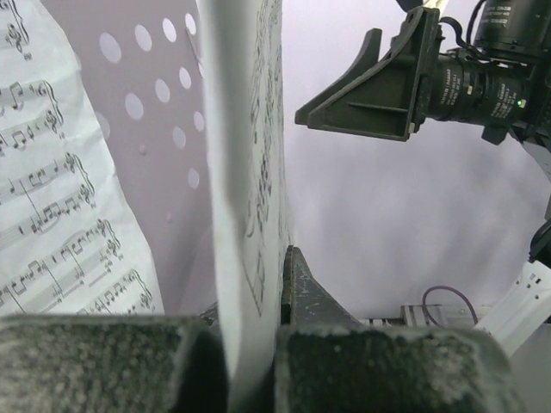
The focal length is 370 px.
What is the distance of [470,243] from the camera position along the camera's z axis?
0.758 m

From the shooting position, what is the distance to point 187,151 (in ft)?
1.176

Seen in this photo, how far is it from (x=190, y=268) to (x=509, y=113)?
0.326m

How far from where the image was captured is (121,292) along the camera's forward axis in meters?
0.253

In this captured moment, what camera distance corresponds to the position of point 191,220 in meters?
0.361

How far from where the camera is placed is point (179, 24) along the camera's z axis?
1.178ft

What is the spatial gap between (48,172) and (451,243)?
752 mm

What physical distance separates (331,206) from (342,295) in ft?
0.794

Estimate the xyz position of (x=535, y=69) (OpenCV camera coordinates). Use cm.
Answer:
(22.6, -12.0, 30.6)

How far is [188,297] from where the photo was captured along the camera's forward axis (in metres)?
0.321

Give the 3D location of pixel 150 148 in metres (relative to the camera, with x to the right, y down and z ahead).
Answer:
(-0.101, -0.047, 0.308)

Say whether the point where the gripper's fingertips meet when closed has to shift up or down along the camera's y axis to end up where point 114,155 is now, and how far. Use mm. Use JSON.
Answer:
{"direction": "up", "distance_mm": 55}

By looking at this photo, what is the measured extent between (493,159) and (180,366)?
30.31 inches

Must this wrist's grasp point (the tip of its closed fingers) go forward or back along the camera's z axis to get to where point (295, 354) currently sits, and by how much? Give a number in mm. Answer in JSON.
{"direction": "back", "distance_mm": 117}

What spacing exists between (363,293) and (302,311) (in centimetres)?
82.7

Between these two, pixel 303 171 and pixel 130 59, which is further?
pixel 303 171

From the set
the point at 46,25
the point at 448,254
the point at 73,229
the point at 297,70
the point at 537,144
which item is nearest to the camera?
the point at 46,25

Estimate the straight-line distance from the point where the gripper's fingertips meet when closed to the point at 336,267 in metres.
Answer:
0.712

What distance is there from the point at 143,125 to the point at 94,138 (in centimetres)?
7.2

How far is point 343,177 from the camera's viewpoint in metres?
0.734

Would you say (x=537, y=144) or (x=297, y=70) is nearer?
(x=537, y=144)

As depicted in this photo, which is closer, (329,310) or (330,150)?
(329,310)

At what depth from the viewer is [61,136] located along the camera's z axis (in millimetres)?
217

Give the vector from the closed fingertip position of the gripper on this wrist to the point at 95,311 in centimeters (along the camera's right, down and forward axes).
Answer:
(-11.7, 4.7, 8.9)

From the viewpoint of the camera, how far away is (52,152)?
213mm

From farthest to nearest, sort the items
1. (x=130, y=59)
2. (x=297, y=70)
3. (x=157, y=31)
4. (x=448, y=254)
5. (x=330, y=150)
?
(x=448, y=254) → (x=330, y=150) → (x=297, y=70) → (x=157, y=31) → (x=130, y=59)

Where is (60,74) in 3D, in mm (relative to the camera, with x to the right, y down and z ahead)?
(-117, -72, 211)
